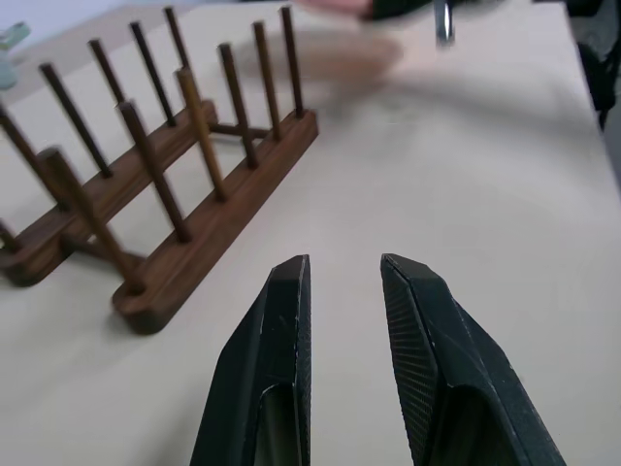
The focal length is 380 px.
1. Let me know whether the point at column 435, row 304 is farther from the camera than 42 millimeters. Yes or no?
Yes
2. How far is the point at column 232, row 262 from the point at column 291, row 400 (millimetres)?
163
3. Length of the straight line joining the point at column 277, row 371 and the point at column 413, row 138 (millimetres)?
265
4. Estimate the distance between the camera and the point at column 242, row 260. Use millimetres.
218
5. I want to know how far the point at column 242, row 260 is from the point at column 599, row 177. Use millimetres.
227
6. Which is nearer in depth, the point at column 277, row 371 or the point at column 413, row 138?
point at column 277, row 371
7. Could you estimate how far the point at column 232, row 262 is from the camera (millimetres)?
218
